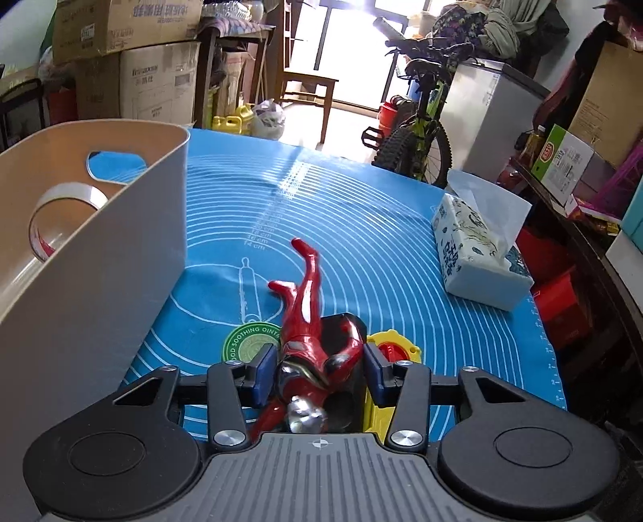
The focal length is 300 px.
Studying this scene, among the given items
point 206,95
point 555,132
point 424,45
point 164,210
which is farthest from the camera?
point 206,95

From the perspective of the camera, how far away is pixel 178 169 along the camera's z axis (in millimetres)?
154

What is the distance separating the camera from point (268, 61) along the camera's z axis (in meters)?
1.430

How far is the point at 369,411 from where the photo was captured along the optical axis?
16.1cm

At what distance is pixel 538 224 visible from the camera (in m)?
0.912

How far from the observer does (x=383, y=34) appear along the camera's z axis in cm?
88.8

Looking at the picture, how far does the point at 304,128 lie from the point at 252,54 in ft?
2.254

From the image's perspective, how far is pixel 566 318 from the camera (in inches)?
22.10

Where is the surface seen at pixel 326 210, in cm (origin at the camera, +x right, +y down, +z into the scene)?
(0.7, -8.4, 34.0)

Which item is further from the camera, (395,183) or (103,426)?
(395,183)

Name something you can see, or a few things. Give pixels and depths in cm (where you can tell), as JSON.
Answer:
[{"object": "black box", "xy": [338, 319]}, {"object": "tissue pack", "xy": [478, 257], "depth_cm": 24.8}, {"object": "green ointment tin", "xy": [249, 341], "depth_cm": 18.3}, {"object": "blue mat", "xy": [362, 241], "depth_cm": 31.2}, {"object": "bin", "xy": [105, 257], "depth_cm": 11.0}, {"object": "tape", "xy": [64, 201]}]

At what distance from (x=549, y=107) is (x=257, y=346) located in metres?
1.254

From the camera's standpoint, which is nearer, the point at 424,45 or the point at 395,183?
the point at 395,183

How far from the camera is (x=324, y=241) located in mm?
300

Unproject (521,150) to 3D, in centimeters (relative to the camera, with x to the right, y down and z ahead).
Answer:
(82.8, -54.6, 94.6)

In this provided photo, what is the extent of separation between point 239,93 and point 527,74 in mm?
1765

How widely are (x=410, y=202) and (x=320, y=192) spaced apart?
0.132 meters

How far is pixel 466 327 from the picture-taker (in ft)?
0.828
